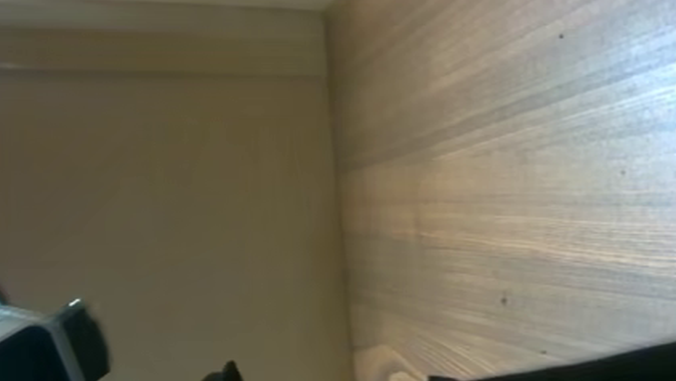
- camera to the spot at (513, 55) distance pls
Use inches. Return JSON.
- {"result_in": 19.2}
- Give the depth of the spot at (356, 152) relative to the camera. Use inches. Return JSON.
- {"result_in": 32.3}
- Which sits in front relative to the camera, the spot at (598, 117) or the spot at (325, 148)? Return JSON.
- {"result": "spot at (598, 117)"}
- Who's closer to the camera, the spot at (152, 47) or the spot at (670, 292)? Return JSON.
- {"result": "spot at (670, 292)"}
